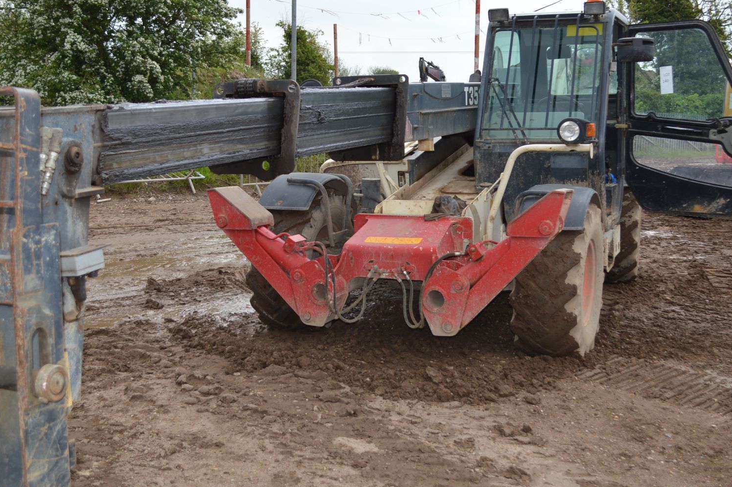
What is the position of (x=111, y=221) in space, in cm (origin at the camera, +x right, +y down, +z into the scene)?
(-409, -35, 1360)

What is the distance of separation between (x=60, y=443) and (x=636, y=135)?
20.2ft

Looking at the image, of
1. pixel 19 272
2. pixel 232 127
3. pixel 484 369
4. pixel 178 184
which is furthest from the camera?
pixel 178 184

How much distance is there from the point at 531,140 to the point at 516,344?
5.53 ft

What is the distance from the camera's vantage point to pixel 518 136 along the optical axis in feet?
22.1

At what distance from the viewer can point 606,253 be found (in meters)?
6.89

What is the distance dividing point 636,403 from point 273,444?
2.33 metres

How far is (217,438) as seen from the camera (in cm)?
465

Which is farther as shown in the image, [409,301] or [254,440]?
[409,301]

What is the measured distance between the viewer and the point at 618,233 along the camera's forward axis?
7.72 meters

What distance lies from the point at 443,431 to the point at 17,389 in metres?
2.80

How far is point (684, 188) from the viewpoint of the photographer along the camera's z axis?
7.58m

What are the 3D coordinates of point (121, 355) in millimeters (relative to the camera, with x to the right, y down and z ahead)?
(-1774, 810, 6174)

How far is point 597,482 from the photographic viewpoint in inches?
166

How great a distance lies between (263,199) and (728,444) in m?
3.73

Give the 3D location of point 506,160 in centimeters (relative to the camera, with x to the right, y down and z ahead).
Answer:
(112, -66, 673)

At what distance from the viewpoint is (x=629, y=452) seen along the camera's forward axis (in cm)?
461

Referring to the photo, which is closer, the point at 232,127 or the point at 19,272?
the point at 19,272

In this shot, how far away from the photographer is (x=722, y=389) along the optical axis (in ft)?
18.8

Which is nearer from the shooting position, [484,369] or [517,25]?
[484,369]

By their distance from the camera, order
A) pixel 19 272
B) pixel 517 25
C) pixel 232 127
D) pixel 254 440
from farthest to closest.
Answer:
pixel 517 25 → pixel 254 440 → pixel 232 127 → pixel 19 272

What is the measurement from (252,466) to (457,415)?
1.34 metres

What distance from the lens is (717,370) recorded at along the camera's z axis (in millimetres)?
6130
